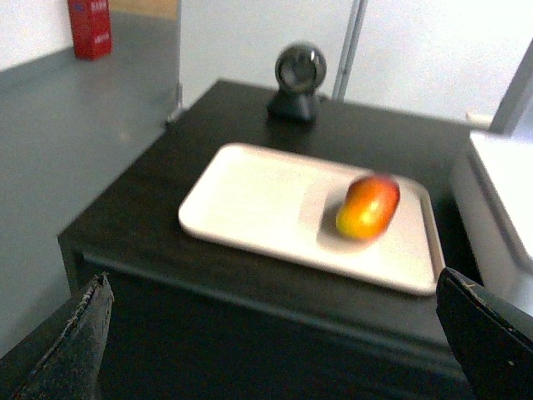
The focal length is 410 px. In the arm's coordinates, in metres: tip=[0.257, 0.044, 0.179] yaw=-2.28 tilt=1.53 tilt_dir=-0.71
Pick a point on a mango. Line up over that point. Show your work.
Mango: pixel (368, 208)
Going straight down, the gripper lands: below the image
Offset right in the image ≈ 0.159 m
Offset up in the image ≈ 0.297 m
Image right, in the arm's axes = (cos(yaw), sin(yaw)) = (cos(-2.28), sin(-2.28)) = (-0.651, -0.759)
Image up, in the arm's axes = (-sin(yaw), cos(yaw)) = (0.759, -0.651)
Move = offset right × image right + offset up × image up = 0.159 × (-0.651, -0.759) + 0.297 × (0.759, -0.651) = (0.122, -0.314) m
New position = tip + move = (0.257, 0.044) + (0.122, -0.314) = (0.379, -0.270) m
Distance to move = √(0.122² + (-0.314)²) = 0.337 m
Already lined up (within 0.02 m)? 0.337 ≥ 0.02, so no
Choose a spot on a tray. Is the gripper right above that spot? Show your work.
Tray: pixel (257, 197)
Going straight down, the gripper lands: below the image
Offset right in the image ≈ 0.043 m
Offset up in the image ≈ 0.373 m
Image right, in the arm's axes = (cos(yaw), sin(yaw)) = (cos(-2.28), sin(-2.28)) = (-0.651, -0.759)
Image up, in the arm's axes = (-sin(yaw), cos(yaw)) = (0.759, -0.651)
Move = offset right × image right + offset up × image up = 0.043 × (-0.651, -0.759) + 0.373 × (0.759, -0.651) = (0.255, -0.275) m
New position = tip + move = (0.257, 0.044) + (0.255, -0.275) = (0.512, -0.231) m
Distance to move = √(0.255² + (-0.275)²) = 0.375 m
Lined up (within 0.02 m)? 0.375 ≥ 0.02, so no
